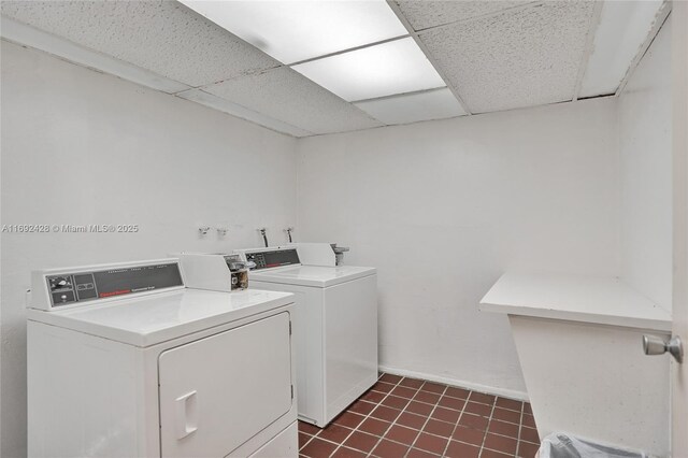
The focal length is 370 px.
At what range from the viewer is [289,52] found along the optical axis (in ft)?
5.77

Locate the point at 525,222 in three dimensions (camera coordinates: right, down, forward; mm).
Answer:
(1294, -50, 2658)

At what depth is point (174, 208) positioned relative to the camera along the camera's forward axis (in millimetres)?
2371

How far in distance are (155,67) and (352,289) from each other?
69.7 inches

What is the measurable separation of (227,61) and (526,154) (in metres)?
2.06

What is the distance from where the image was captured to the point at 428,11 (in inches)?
56.1

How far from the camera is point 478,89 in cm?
228

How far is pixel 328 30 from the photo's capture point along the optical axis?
157 centimetres

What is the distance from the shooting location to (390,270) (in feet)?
10.3

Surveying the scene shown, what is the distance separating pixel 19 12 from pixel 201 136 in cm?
117

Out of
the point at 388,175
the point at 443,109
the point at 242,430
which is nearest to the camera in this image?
the point at 242,430

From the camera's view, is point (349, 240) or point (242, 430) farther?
point (349, 240)

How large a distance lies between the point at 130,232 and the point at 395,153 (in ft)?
6.66

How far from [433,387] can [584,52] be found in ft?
7.77

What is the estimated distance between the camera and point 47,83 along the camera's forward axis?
5.85 feet

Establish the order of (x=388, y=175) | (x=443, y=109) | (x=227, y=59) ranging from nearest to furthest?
(x=227, y=59) < (x=443, y=109) < (x=388, y=175)

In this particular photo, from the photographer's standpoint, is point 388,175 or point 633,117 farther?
point 388,175

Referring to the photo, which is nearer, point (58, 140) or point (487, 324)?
point (58, 140)

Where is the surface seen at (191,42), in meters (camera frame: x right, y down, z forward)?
(-0.69, -0.84, 1.69)

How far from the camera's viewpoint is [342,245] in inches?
133

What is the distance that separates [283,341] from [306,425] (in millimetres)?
903

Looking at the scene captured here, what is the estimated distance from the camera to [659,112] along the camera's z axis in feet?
5.28

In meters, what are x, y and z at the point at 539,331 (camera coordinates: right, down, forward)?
(0.85, 0.44, 1.61)
